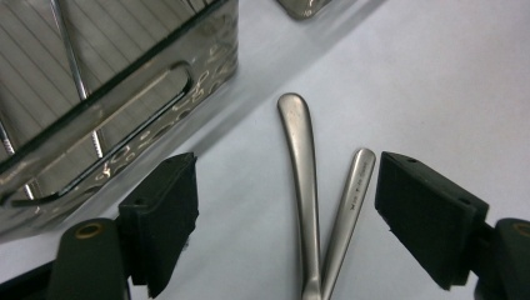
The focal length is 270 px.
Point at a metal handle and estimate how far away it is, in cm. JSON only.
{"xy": [363, 163], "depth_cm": 16.6}
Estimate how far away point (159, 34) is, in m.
0.165
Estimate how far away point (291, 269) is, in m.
0.157
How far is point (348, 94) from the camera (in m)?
0.172
